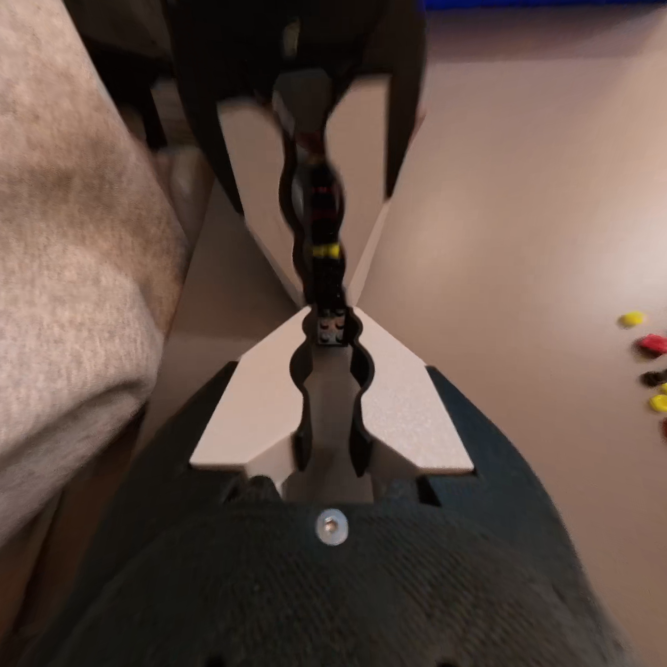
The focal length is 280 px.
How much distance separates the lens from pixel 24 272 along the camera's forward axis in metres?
0.121

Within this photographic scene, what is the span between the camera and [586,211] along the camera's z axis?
0.619 feet

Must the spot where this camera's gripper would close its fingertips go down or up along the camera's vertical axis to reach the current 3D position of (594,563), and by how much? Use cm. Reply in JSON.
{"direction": "down", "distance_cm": 11.7}

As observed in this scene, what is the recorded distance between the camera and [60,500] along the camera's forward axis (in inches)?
5.92

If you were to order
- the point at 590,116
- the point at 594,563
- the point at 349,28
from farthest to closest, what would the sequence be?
the point at 590,116, the point at 594,563, the point at 349,28

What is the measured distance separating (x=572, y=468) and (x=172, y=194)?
31.0 cm

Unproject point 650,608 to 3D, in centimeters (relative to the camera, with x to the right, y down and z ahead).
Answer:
(13.5, 11.6, 11.9)

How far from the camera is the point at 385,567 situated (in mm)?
45

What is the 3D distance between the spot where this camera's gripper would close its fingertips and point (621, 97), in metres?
0.294

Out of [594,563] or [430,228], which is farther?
[430,228]

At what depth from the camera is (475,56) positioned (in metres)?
0.243

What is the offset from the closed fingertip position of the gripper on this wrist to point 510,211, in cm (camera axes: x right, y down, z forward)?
(12.1, -6.9, 3.9)

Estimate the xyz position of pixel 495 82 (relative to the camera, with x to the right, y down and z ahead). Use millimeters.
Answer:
(134, -208, 232)

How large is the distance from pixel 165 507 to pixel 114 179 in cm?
18.9

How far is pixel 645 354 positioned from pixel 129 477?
0.784ft

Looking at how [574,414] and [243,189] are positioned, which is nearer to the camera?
[243,189]

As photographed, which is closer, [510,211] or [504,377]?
[504,377]

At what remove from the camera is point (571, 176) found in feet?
0.651

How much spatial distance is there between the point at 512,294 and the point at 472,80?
198mm

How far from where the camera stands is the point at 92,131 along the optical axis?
0.510 feet

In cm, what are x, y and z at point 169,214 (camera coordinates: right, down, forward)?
(-10.8, -7.9, 18.4)

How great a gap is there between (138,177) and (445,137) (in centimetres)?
21.9

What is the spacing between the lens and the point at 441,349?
0.531 ft

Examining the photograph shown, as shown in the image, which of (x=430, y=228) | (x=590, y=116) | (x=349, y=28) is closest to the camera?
(x=349, y=28)

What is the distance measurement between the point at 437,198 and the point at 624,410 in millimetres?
164

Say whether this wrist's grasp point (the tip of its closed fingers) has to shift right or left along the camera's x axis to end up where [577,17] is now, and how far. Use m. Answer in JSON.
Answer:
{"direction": "right", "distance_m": 0.223}

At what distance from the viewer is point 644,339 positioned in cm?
15.4
